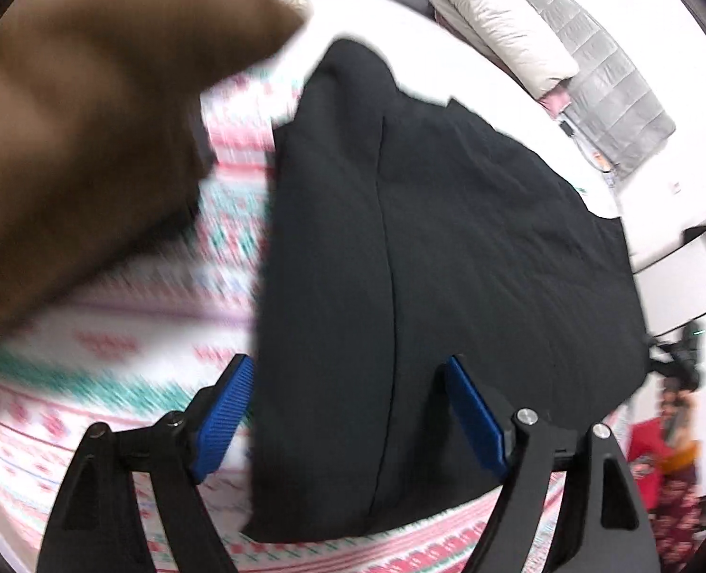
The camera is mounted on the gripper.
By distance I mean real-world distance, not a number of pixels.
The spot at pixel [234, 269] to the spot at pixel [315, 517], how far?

approximately 0.132 metres

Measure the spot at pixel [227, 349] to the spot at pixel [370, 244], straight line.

approximately 0.092 metres

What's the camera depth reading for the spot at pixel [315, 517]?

approximately 0.094 metres

